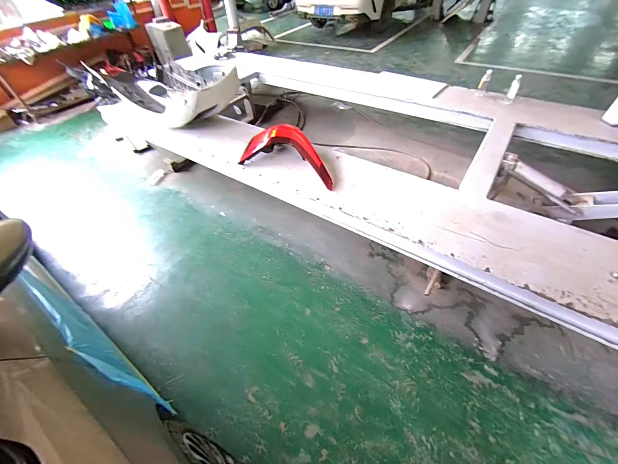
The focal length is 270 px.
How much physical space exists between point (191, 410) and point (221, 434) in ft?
0.665

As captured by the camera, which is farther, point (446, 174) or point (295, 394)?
point (446, 174)

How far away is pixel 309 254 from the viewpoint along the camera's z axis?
77.13 inches

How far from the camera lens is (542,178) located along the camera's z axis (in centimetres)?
162.0

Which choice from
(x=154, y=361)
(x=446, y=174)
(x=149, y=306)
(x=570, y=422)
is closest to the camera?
(x=570, y=422)

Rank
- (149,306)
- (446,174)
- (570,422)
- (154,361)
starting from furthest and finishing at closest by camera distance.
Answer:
(446,174), (149,306), (154,361), (570,422)

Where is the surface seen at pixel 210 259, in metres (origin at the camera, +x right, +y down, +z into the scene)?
(-0.735, 0.206, 2.007)

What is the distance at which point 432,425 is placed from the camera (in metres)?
1.222

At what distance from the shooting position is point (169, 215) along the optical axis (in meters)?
2.479

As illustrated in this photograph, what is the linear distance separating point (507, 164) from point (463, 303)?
3.007ft

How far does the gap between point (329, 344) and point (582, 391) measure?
1.213 meters

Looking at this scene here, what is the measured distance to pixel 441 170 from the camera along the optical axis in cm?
248.2

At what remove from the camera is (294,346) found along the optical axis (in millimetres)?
1513

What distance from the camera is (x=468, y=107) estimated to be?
7.133 feet

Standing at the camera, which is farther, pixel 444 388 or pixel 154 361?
pixel 154 361

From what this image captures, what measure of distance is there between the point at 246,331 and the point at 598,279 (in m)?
1.672

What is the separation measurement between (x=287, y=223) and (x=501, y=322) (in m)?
1.529

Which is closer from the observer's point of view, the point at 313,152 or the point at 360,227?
the point at 360,227

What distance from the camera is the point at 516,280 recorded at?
3.650 ft

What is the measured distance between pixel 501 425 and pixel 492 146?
4.917 feet

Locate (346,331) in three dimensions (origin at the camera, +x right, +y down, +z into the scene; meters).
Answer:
(0.213, 0.573, 1.541)

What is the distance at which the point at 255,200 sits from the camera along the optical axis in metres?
2.375

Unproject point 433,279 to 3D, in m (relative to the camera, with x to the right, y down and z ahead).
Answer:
(0.759, 0.289, 1.646)
